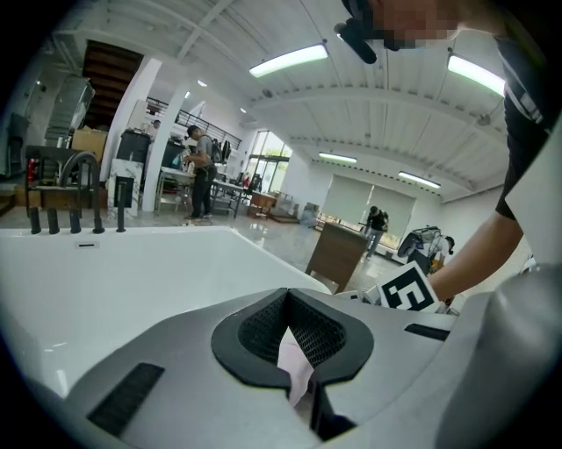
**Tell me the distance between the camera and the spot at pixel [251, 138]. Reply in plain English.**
The distance from the camera to the spot at pixel [251, 138] is 5.26 meters.

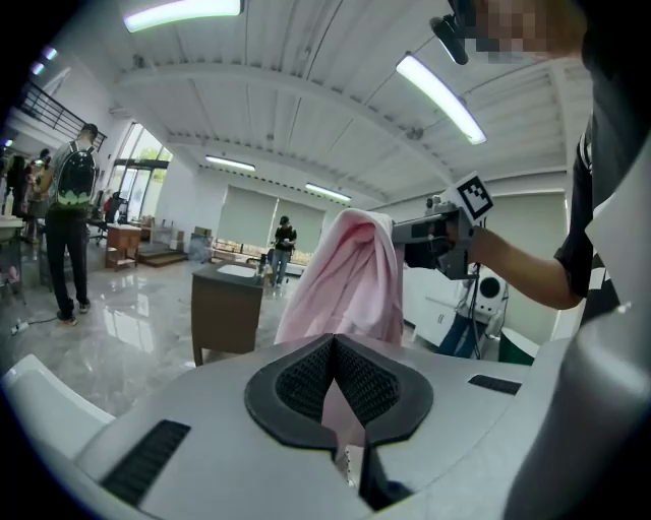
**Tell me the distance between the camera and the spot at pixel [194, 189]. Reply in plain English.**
The distance from the camera to the spot at pixel [194, 189] is 3.29 meters.

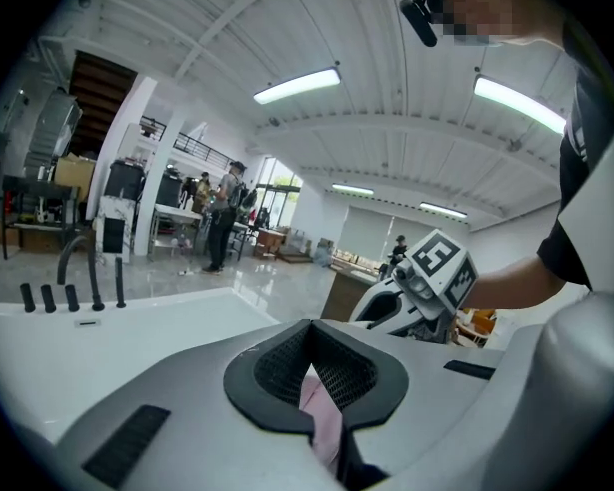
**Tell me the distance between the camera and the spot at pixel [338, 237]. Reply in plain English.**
The distance from the camera to the spot at pixel [338, 237] is 5.12 meters.

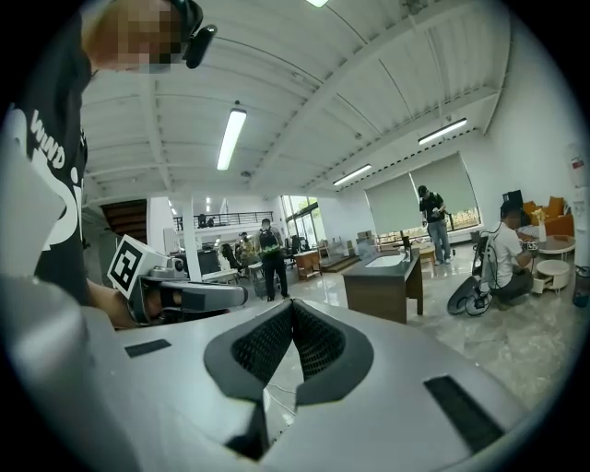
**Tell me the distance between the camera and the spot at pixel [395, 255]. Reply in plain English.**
The distance from the camera to the spot at pixel [395, 255] is 1.20 meters.

